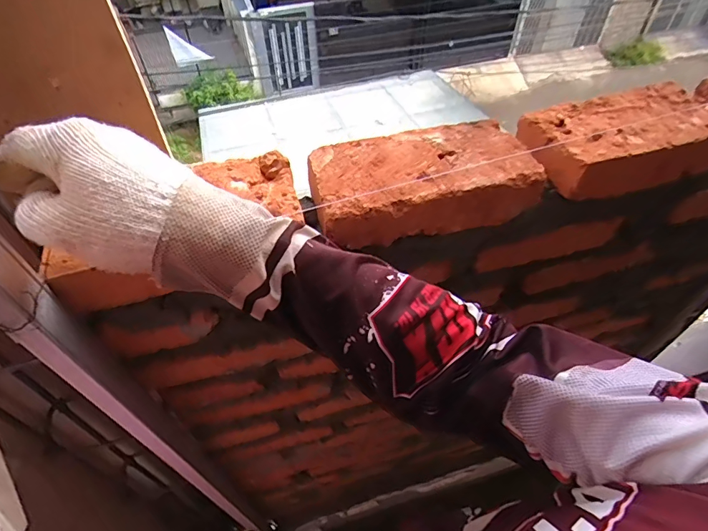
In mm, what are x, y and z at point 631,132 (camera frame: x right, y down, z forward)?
(272, -131, 423)

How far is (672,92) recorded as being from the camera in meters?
0.47

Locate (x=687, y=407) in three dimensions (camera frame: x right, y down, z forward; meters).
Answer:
(0.182, 0.078, 0.236)

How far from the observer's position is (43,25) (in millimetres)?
294

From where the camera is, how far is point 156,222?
0.737 feet

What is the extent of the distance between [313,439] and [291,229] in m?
0.55

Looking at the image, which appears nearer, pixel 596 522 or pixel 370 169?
pixel 596 522

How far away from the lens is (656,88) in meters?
0.48

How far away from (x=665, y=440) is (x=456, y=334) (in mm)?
126

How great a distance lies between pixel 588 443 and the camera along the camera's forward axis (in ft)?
0.79

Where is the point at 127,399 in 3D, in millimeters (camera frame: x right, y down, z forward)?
(-210, 124, 395)

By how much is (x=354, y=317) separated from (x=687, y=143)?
0.38 meters

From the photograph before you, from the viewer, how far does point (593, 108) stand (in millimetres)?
454

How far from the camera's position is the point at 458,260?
45.3 centimetres

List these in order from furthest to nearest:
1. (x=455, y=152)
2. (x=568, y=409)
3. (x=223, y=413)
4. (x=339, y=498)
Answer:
(x=339, y=498), (x=223, y=413), (x=455, y=152), (x=568, y=409)

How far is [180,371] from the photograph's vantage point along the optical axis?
445mm

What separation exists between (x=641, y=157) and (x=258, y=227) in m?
0.36

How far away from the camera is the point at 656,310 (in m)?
0.72

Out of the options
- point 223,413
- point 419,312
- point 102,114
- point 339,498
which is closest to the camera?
point 419,312

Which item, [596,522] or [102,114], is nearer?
[596,522]

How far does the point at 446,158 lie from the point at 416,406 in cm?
22.0

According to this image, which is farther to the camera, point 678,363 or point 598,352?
point 678,363

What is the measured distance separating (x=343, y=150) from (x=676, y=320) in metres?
0.71
